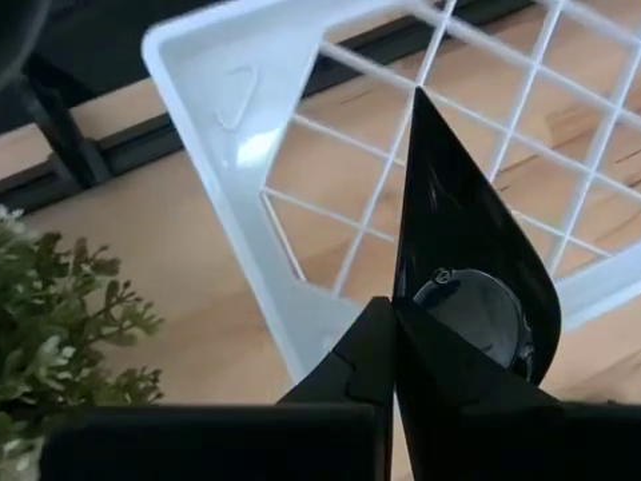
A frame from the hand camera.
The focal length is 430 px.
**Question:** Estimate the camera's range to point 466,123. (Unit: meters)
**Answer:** 0.290 m

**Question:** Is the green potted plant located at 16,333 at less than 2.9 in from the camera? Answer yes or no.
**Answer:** no

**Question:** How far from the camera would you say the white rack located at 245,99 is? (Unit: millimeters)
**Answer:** 139 mm

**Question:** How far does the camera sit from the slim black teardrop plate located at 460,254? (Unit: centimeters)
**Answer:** 11.3 cm

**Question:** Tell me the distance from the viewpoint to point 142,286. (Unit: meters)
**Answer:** 0.281 m

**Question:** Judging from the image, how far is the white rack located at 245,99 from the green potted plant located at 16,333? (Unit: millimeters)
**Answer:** 115 mm

